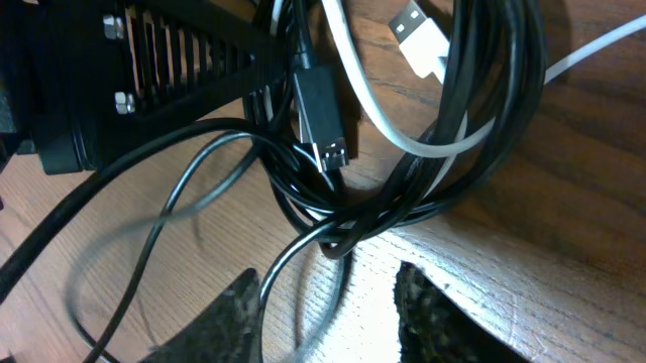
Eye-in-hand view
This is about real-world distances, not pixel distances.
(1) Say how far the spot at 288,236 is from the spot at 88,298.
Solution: 0.229 m
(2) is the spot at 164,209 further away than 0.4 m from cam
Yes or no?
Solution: No
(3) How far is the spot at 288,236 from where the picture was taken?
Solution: 0.154 m
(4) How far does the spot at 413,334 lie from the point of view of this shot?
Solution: 0.081 m
